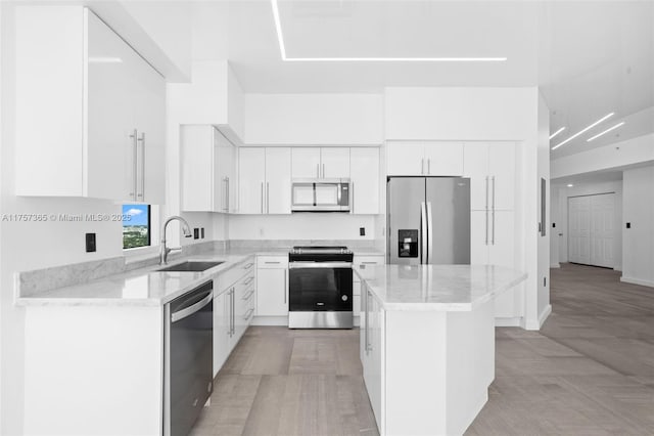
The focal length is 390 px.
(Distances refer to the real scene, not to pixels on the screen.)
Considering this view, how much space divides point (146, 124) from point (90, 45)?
584 millimetres

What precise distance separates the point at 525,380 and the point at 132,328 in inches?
113

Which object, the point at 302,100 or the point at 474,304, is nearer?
the point at 474,304

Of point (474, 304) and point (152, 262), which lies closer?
point (474, 304)

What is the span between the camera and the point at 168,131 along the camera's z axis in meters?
3.72

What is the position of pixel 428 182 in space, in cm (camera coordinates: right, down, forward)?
(113, -39, 432)

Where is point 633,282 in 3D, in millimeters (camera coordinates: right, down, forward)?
(6100, 1293, 7777)

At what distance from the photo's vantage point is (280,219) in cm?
517

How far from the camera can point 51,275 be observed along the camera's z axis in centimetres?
199

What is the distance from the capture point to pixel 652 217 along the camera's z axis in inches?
294

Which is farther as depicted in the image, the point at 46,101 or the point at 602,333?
the point at 602,333

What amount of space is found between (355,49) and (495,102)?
1910mm

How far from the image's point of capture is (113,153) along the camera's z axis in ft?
6.65

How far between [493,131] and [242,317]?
3.38 m

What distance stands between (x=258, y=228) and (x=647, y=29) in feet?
14.2

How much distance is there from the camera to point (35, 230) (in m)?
1.91

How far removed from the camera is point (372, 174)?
15.8ft

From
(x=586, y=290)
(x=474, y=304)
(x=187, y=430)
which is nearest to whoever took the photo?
(x=474, y=304)

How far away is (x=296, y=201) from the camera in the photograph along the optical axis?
187 inches

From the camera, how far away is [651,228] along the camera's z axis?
747 cm

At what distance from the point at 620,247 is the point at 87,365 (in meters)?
11.5

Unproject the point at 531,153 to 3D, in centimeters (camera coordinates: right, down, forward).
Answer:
(231, -73, 439)

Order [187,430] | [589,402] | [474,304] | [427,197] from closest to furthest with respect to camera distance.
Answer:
[474,304]
[187,430]
[589,402]
[427,197]
